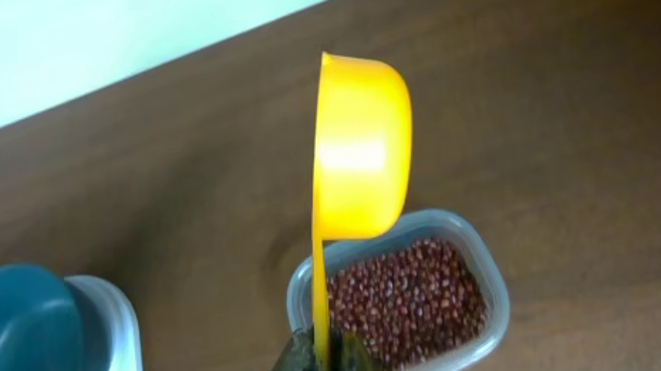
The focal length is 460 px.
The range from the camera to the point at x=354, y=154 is 13 cm.
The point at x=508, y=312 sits 33 cm from the camera.
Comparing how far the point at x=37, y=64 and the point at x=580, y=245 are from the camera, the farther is the point at x=37, y=64.
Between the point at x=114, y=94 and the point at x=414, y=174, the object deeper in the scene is the point at x=114, y=94.
